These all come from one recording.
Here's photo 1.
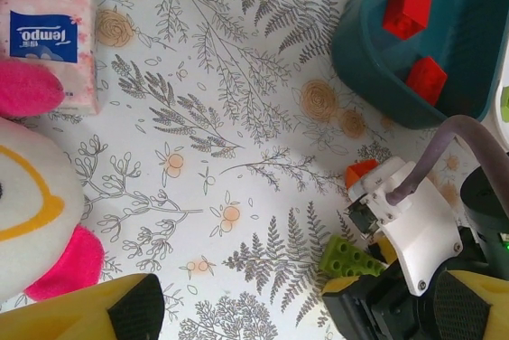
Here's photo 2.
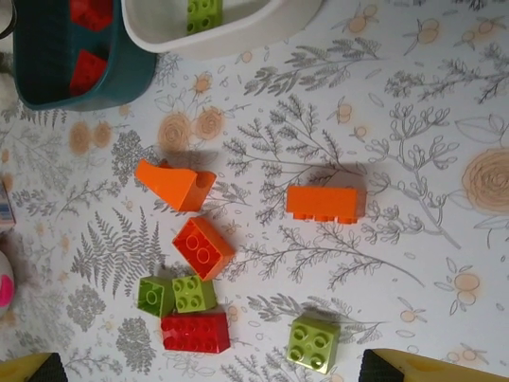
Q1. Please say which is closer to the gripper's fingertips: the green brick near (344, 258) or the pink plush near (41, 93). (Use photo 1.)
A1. the pink plush

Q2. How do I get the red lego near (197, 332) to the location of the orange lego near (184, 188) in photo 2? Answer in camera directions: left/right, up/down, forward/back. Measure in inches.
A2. left: 0.4 in / up: 4.9 in / back: 0.5 in

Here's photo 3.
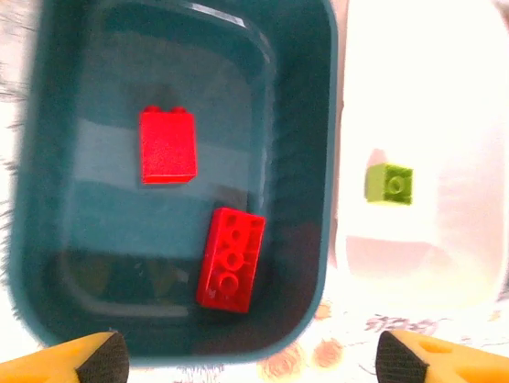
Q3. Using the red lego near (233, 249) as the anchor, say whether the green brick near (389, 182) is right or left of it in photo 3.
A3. right

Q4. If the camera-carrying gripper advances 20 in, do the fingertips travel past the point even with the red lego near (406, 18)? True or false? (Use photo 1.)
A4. true

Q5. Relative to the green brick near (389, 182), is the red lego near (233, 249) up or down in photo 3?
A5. down

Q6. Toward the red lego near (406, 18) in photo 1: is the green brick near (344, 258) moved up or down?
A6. up

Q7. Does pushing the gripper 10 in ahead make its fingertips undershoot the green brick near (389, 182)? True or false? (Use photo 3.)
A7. false

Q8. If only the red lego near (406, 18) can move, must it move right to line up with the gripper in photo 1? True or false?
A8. false

